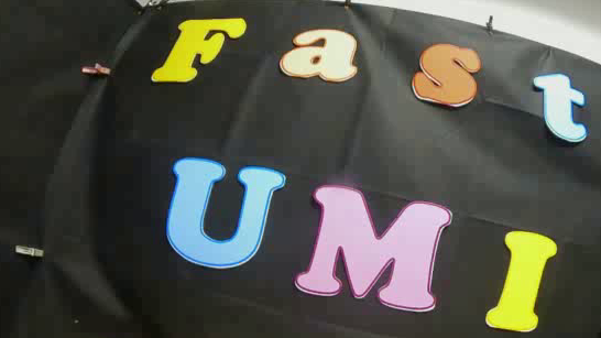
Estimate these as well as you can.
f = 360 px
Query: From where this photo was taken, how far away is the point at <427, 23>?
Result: 1062 mm
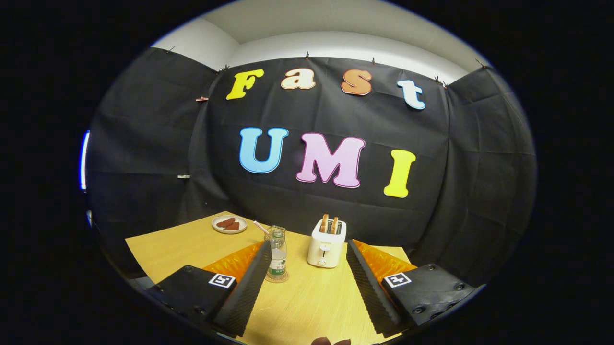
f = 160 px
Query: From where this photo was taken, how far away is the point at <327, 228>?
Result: 601 mm
